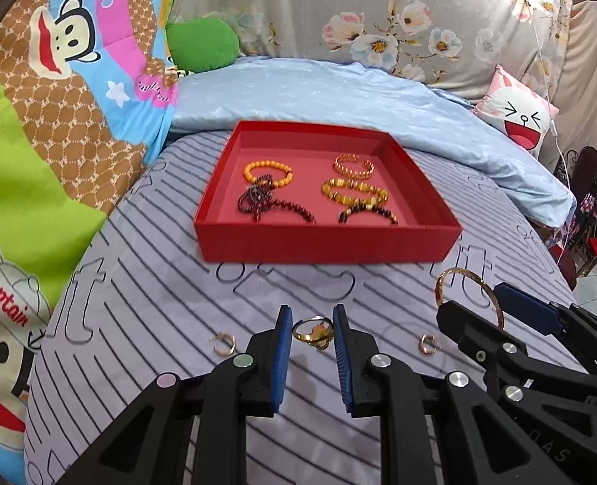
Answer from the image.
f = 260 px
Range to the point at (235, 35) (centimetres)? 82.2 centimetres
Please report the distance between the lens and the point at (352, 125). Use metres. 0.424 metres
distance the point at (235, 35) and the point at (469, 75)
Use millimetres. 1103 millimetres
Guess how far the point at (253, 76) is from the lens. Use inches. 26.4 inches
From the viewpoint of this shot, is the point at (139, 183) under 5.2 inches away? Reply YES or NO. NO
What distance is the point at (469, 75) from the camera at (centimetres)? 83.7 centimetres
